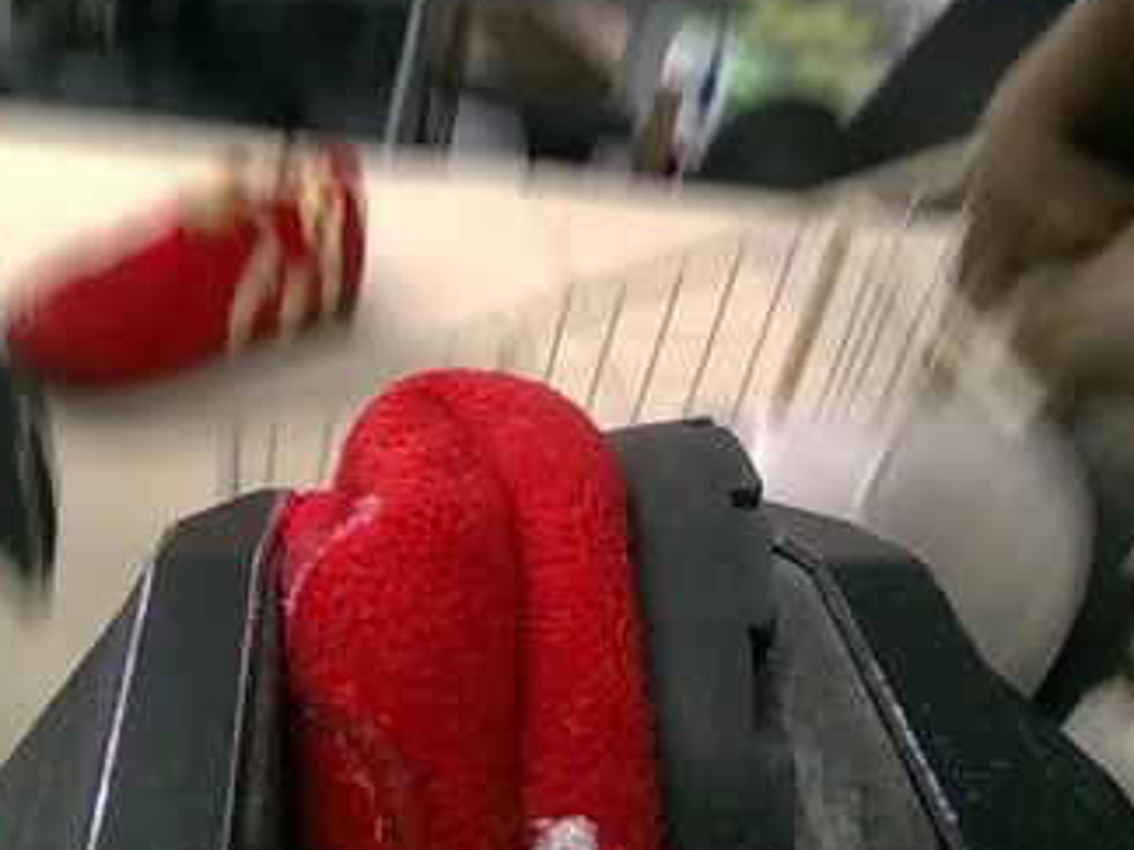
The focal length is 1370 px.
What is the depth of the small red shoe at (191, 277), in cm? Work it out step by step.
Real span ≈ 5.7 cm
Opposite edges: (171, 215), (218, 358)
Span in the image = √((218 - 171)² + (358 - 215)²) = 151 px
Depth = focal length × real span / span in the image = 1370 × 5.7 / 151 = 51.7 cm
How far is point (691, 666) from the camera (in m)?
0.074
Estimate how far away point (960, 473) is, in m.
0.205
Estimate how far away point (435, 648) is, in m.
0.070
